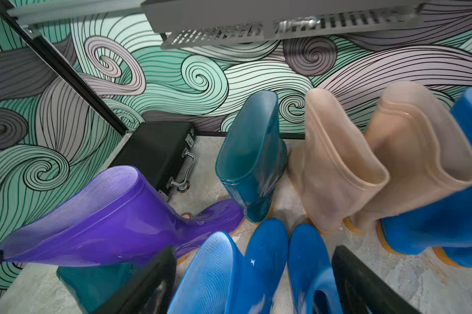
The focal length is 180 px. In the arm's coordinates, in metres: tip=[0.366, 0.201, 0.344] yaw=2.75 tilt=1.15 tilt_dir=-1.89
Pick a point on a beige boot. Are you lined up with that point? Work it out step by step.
Beige boot: pixel (416, 138)
Where the gripper would land if lowered vertically: (277, 295)
Gap right in the picture ~ 0.186 m
Gap up in the picture ~ 0.129 m
Picture right, in the arm's axes = (cos(yaw), sin(yaw)) = (cos(2.75), sin(2.75)) = (-0.924, 0.382)
Picture up, in the arm's axes = (-sin(yaw), cos(yaw)) = (-0.382, -0.924)
Move = gap right * picture right + gap up * picture up = 0.186 * (-0.924, 0.382) + 0.129 * (-0.382, -0.924) = (-0.221, -0.048) m
Goal = tip + move = (0.366, 0.201) + (-0.221, -0.048) = (0.145, 0.153) m
Distance to move = sqrt((-0.221)**2 + (-0.048)**2) = 0.226 m
Lined up (within 0.02 m)? 0.226 >= 0.02, so no
